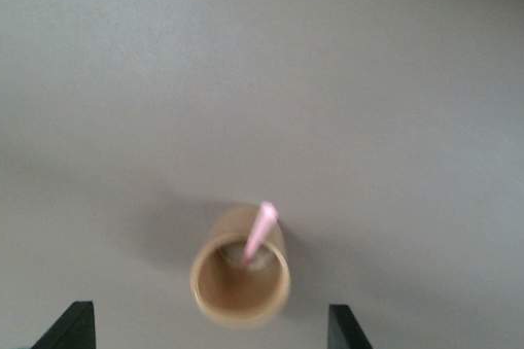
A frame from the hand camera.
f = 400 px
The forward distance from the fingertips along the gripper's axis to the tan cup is 216 millimeters.
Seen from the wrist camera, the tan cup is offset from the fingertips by 9 millimeters to the right.
